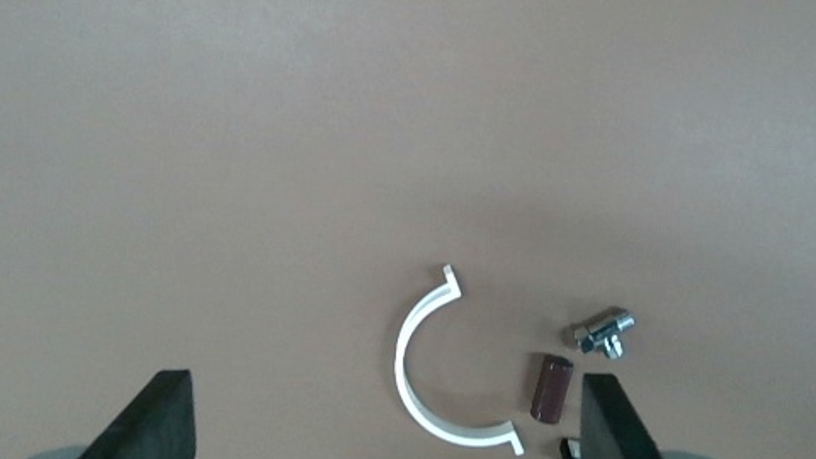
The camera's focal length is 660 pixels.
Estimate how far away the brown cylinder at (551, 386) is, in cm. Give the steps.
Actual span ≈ 6.5 cm
Edges: (543, 422), (559, 358)
Span in pixels = √((559 - 543)² + (422 - 358)²) = 66 px
Depth = focal length · actual span / span in pixels = 660 · 6.5 / 66 = 65.0 cm
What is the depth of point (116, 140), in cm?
63.0
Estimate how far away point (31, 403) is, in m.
0.65
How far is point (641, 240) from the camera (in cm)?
65.7
